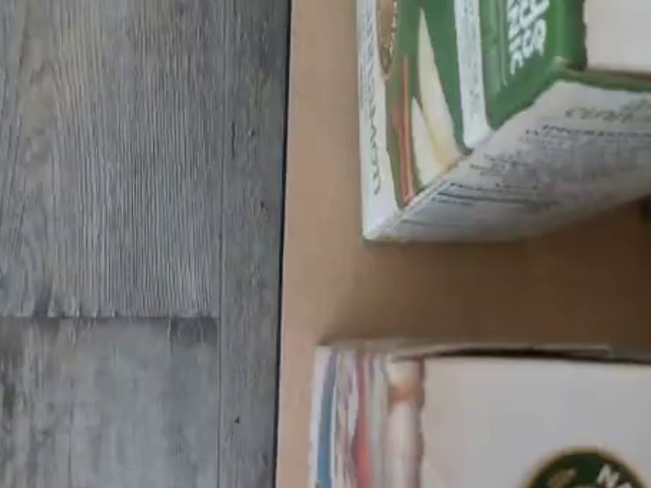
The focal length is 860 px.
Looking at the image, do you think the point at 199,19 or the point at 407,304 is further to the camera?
the point at 199,19

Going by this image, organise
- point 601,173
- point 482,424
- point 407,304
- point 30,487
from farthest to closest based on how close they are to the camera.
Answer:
1. point 30,487
2. point 407,304
3. point 601,173
4. point 482,424

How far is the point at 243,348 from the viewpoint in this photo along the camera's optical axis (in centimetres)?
39.5

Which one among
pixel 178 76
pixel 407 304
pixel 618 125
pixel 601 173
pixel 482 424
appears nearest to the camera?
pixel 482 424

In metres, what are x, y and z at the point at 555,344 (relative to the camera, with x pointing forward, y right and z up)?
(0.321, 0.086, -0.037)

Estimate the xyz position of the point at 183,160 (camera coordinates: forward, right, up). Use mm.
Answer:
(406, -66, 39)

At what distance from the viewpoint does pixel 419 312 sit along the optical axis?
32.1cm

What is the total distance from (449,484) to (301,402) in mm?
201

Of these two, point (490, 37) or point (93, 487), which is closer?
point (490, 37)

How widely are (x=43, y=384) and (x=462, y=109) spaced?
0.278m

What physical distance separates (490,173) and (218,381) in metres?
0.233

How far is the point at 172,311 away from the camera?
1.298ft

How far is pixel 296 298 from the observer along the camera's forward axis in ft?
1.055

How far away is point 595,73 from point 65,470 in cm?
32.5

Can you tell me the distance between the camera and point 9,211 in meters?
0.397

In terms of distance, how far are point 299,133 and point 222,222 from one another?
0.088m

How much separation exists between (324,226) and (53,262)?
5.63 inches

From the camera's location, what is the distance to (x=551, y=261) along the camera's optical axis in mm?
326

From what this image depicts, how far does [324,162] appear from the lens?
1.077 ft

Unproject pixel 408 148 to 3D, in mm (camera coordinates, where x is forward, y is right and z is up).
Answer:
(228, 22, 25)

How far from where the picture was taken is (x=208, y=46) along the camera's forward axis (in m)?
0.414

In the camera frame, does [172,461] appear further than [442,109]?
Yes

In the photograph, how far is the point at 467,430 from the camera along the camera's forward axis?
118mm
